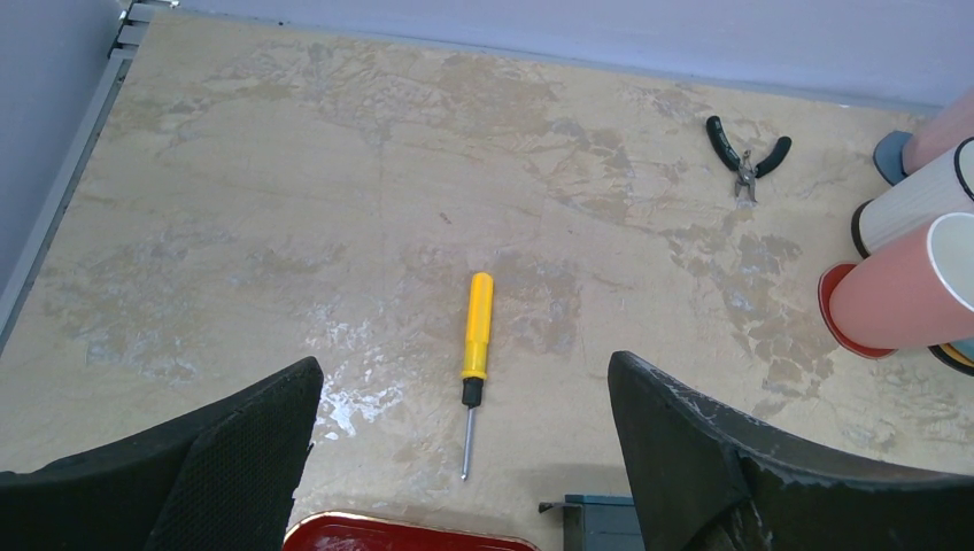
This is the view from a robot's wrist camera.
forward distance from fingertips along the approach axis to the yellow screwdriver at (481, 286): 16.4 cm
